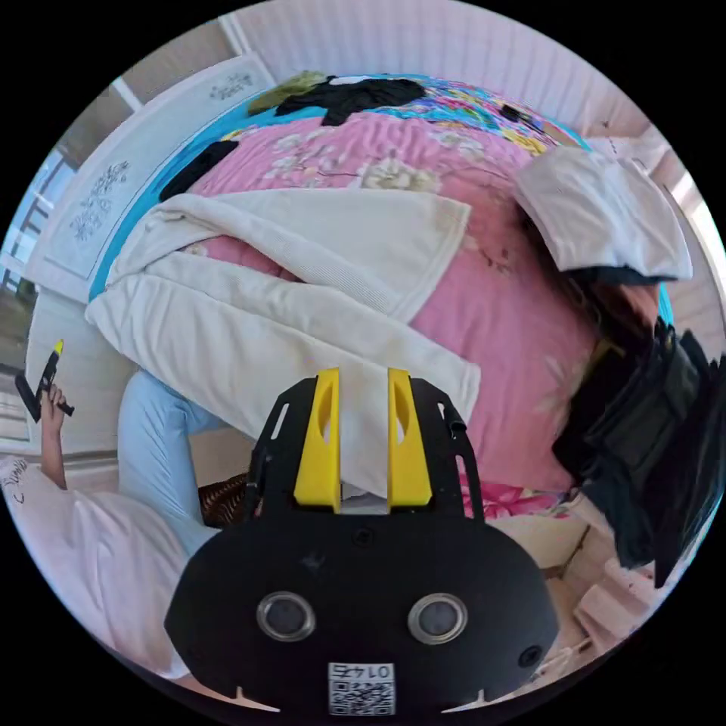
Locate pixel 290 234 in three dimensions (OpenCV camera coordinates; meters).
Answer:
(-0.111, -0.205, 0.266)

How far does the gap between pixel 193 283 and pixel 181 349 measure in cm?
11.4

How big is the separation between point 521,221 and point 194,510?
796mm

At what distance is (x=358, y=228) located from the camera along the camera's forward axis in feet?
0.823

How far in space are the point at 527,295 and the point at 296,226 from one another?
0.349 meters

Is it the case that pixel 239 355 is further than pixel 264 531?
Yes

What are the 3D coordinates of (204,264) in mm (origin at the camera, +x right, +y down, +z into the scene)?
(-273, -183, 273)

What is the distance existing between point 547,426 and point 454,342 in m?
0.175

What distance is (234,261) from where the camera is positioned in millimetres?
279

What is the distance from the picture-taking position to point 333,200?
0.267 meters

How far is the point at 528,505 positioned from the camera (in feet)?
0.732

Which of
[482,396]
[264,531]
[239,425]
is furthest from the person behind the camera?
[239,425]

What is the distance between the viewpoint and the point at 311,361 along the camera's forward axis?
23.0 centimetres

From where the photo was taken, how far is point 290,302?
9.74 inches

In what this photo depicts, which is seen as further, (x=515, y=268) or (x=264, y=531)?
(x=515, y=268)

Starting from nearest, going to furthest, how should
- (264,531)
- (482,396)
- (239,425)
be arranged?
(264,531)
(482,396)
(239,425)

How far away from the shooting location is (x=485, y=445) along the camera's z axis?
22.4 centimetres

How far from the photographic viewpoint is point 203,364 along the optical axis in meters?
0.267

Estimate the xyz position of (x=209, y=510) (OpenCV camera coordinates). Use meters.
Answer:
(-0.321, 0.284, 0.313)

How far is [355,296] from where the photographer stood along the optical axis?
245 millimetres

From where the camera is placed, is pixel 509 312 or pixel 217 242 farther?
pixel 217 242

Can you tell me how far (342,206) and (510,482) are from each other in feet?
1.519

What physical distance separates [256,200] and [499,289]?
1.400 feet
